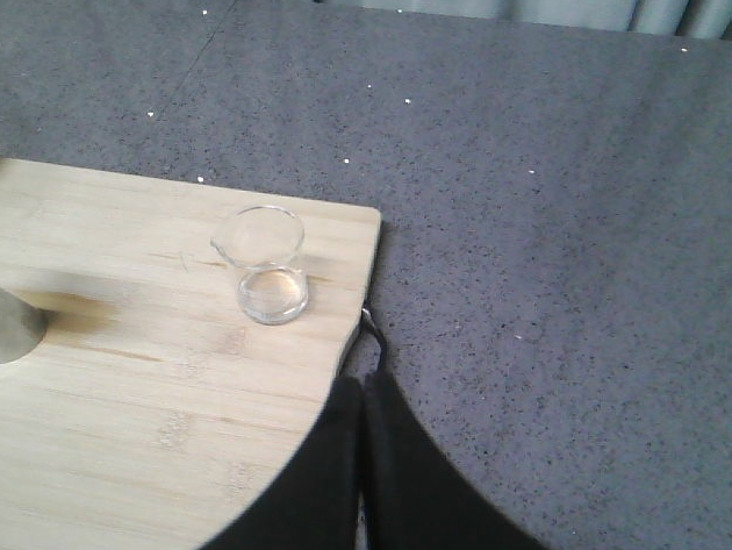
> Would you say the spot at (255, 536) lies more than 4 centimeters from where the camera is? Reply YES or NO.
YES
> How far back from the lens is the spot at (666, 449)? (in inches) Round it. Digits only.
13
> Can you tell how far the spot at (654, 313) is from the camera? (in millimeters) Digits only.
382
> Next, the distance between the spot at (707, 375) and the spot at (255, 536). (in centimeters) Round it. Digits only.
37
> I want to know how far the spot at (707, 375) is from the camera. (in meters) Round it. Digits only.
0.35
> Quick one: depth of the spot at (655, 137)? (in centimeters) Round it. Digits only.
50
